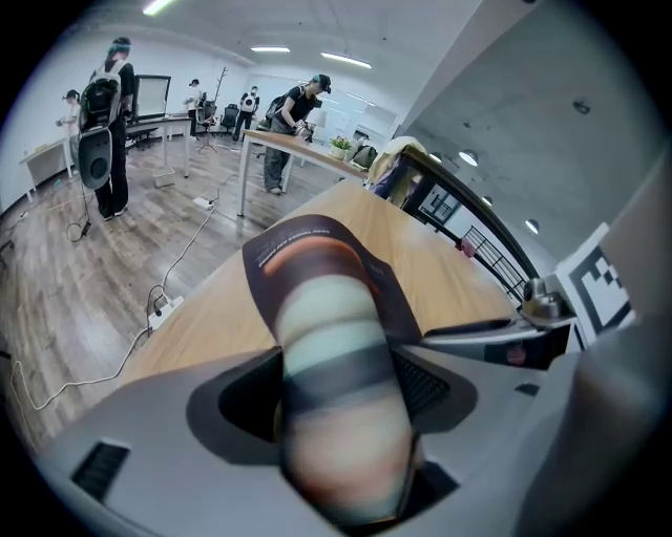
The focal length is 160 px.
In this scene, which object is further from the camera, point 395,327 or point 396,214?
point 396,214

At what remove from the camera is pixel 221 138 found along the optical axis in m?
3.165

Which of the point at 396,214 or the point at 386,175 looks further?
the point at 386,175

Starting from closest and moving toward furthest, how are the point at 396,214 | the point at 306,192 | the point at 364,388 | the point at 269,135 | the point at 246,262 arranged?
the point at 364,388
the point at 246,262
the point at 396,214
the point at 269,135
the point at 306,192

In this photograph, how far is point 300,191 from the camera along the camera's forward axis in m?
2.308

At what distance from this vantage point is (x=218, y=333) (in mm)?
90

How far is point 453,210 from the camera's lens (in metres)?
5.311

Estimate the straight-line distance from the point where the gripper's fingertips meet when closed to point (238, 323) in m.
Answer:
0.081

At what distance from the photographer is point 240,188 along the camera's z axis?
1.143 meters

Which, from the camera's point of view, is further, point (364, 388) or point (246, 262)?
point (246, 262)

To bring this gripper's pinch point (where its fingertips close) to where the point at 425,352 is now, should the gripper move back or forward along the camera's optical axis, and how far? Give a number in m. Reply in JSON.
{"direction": "back", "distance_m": 0.025}

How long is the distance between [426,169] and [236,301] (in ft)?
2.682

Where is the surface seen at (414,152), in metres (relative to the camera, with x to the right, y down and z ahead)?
(0.339, -0.506, 0.554)

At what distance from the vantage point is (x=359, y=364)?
8.5cm

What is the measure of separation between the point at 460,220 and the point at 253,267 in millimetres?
7637

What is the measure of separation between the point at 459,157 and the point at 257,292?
271.47 inches

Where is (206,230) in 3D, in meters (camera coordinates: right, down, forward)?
(-1.062, -0.315, 1.059)

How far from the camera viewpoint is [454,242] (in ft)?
2.499

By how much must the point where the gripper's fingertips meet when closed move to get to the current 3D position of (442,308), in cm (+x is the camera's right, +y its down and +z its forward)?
(17.0, 1.4, 12.1)

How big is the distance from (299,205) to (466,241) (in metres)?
1.872

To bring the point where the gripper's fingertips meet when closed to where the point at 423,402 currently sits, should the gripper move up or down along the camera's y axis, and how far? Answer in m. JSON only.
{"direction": "down", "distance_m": 0.019}

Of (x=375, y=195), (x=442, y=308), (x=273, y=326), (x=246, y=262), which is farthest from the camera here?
(x=375, y=195)

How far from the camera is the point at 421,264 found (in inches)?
12.18

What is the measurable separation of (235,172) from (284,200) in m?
1.068

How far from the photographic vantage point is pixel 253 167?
7.644ft

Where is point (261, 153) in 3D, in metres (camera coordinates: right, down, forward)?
(-1.631, -2.536, 2.831)

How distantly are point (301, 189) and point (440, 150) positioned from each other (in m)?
5.215
